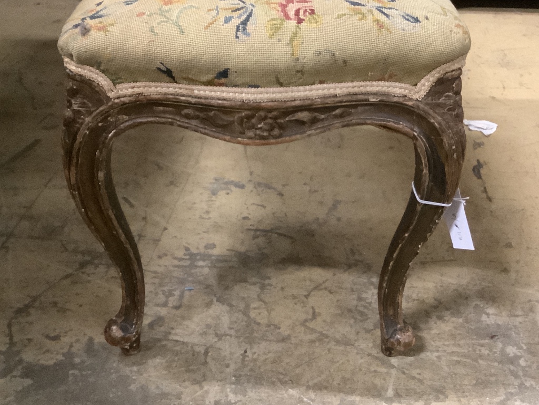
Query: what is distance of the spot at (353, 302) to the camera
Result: Approx. 109.2 centimeters
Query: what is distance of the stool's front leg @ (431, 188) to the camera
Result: Approx. 82.3 centimeters
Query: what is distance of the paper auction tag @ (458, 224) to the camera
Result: Approx. 89.2 centimeters
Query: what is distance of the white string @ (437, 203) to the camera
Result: Approx. 83.3 centimeters
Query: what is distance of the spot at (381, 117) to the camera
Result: Approx. 78.1 centimeters
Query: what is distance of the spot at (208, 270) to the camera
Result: Approx. 114.1 centimeters
